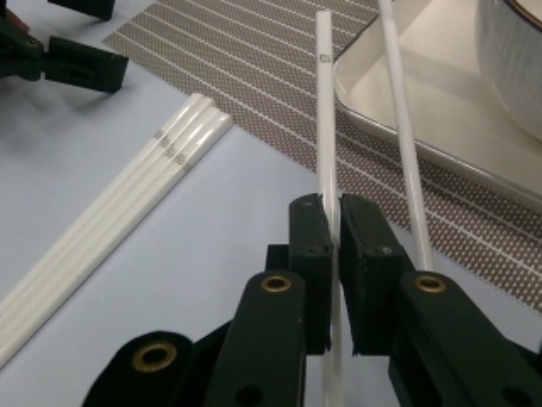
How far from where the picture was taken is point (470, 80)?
17.2 centimetres

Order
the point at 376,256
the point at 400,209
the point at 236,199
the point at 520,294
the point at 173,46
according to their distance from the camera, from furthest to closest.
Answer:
the point at 173,46 → the point at 236,199 → the point at 400,209 → the point at 520,294 → the point at 376,256

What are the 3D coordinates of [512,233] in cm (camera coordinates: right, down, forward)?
(9.3, 1.1, 13.4)

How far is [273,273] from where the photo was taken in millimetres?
73

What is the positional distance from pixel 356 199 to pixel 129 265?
0.117 metres

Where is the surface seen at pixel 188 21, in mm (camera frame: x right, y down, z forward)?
(-56, -125, 257)

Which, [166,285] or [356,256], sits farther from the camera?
[166,285]

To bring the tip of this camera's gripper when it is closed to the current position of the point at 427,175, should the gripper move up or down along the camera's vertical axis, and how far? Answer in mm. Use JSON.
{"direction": "up", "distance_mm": 19}

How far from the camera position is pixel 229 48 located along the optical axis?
0.231 meters

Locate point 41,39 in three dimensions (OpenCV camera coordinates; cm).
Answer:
(-17.0, -12.2, 28.7)

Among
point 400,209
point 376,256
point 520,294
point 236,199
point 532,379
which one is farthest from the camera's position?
point 236,199

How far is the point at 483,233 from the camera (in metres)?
0.137

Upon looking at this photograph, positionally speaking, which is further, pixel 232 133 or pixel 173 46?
pixel 173 46

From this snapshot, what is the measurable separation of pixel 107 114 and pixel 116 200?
0.071 meters

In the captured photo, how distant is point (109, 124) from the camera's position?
0.221 m

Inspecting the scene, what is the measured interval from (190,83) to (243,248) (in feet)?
0.377

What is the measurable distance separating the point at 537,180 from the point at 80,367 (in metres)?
0.198

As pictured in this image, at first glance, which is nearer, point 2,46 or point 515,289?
point 515,289

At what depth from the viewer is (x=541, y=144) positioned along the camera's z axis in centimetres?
14.6

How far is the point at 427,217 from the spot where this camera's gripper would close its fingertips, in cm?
5.8

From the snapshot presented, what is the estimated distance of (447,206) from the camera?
146 mm

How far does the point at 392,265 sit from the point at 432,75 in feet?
0.473

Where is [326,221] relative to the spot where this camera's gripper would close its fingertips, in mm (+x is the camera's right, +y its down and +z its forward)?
(-4, -2, -22)

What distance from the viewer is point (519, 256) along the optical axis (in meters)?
0.130

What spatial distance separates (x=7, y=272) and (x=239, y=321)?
17.1 cm

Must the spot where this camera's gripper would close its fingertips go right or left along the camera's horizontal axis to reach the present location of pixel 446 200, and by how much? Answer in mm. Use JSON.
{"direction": "right", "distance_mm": 55}

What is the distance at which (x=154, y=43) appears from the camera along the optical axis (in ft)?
0.828
